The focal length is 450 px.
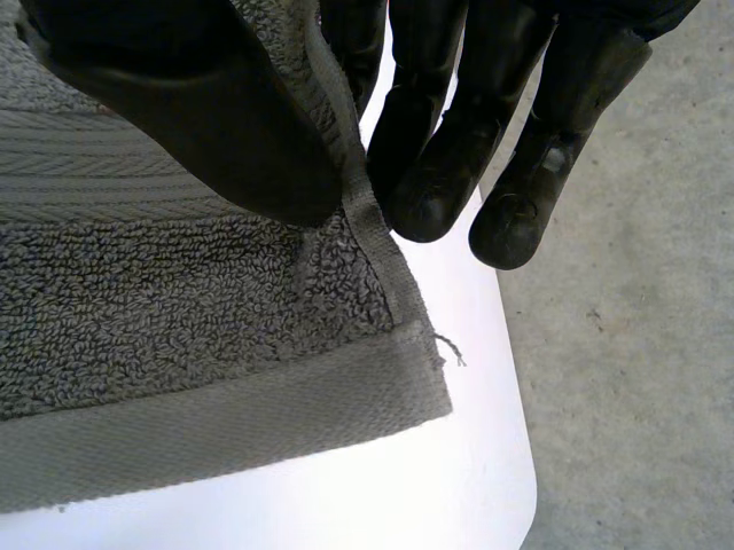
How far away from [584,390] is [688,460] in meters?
0.122

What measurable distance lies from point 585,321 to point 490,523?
254 mm

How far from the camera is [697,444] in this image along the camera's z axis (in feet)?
1.591

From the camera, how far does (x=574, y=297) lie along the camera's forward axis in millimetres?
544

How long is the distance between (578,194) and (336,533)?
44.5 centimetres

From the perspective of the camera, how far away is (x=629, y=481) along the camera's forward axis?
1.730ft

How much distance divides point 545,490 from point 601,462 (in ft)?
0.284

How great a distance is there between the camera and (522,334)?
58.5cm

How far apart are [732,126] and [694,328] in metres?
0.208

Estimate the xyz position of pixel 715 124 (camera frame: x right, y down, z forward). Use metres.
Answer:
(0.356, -0.149, 0.452)

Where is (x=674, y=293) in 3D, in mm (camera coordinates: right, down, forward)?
(338, 25, 485)

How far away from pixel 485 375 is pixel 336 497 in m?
0.280

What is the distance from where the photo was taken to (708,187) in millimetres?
459

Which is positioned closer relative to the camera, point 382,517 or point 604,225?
point 382,517

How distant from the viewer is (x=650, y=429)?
1.672 feet

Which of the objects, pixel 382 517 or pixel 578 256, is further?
pixel 578 256

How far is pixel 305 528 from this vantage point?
27.8cm

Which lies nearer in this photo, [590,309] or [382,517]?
[382,517]

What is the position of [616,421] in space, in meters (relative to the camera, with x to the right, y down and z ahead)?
(0.300, 0.177, 0.529)

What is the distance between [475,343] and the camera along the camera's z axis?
20.71 inches

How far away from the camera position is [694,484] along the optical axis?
19.31 inches
